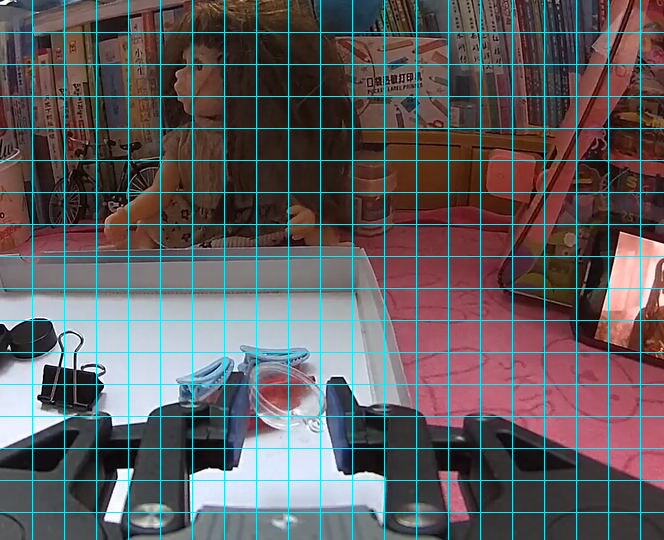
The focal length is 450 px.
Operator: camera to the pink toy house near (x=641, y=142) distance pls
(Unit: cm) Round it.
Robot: about 25 centimeters
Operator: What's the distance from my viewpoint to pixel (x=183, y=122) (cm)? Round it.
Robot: about 39 centimeters
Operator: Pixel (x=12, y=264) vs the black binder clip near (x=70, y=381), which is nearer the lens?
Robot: the black binder clip near (x=70, y=381)
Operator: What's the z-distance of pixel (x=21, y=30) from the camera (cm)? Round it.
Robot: about 38 centimeters
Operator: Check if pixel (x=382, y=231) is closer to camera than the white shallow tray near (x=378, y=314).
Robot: nope
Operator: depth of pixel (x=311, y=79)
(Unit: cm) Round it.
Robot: about 33 centimeters
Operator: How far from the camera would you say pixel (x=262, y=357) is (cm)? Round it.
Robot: about 24 centimeters
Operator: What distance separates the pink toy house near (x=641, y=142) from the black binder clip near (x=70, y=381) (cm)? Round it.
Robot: about 38 centimeters
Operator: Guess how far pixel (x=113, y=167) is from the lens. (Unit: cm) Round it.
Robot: about 46 centimeters
